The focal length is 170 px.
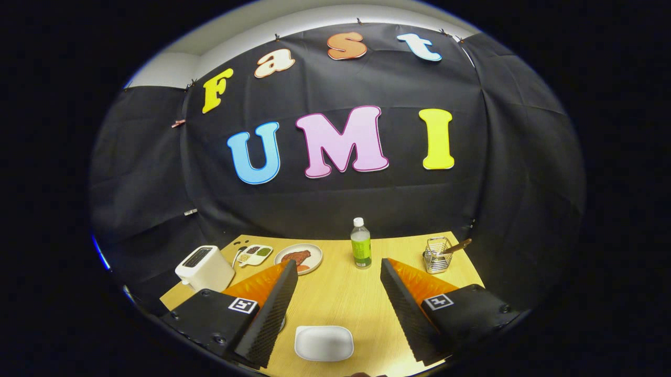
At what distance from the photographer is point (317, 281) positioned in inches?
19.66

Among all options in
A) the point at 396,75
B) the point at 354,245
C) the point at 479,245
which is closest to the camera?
the point at 354,245

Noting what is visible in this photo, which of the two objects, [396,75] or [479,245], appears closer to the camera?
[396,75]

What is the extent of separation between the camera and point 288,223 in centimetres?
85.7

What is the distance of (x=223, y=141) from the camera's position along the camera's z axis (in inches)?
30.27

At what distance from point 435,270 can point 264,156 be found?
879 millimetres

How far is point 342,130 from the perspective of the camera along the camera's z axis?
2.195 ft

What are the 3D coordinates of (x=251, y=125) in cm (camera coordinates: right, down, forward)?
(-44.3, -40.5, 71.7)

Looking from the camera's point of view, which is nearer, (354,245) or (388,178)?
(354,245)

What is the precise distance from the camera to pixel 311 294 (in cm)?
43.8

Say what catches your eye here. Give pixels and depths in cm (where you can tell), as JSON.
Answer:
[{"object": "leafy greens", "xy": [264, 252], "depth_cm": 69.1}, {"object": "wire basket", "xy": [437, 255]}, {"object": "small white dish", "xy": [323, 343]}, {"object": "bottle", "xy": [361, 244], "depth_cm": 49.3}, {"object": "table", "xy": [341, 298], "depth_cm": 41.1}, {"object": "white toaster", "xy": [204, 268], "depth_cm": 38.1}]

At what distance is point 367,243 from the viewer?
49.7 cm

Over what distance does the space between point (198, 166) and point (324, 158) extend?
0.903 m

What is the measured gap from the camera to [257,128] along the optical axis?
71.3 cm

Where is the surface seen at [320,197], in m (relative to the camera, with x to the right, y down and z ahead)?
(-0.088, 0.008, 0.776)

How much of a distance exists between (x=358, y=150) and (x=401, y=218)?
15.74 inches

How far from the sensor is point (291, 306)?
39.1cm

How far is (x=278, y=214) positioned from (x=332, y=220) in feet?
0.945
